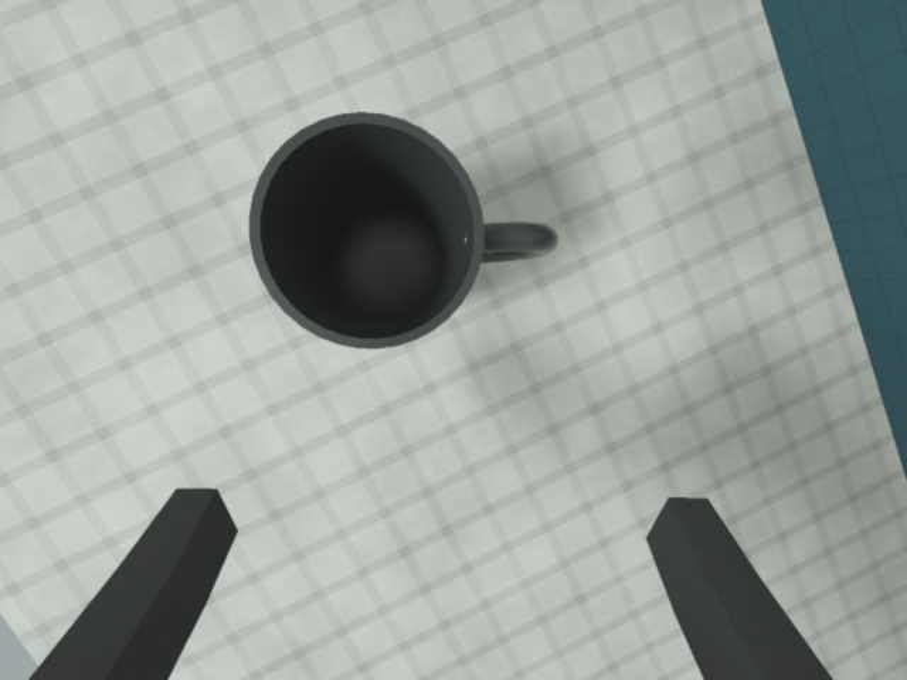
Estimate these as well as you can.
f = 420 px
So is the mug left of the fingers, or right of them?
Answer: Left
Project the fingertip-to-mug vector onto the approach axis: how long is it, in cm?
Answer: 14.6 cm
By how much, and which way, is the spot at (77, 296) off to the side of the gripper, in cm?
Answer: Left 18.1 cm
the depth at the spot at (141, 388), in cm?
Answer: 21.4 cm
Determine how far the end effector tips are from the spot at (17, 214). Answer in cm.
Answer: 24.6 cm
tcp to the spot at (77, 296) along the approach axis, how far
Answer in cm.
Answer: 11.8 cm
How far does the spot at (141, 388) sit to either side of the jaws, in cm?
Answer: Left 15.6 cm
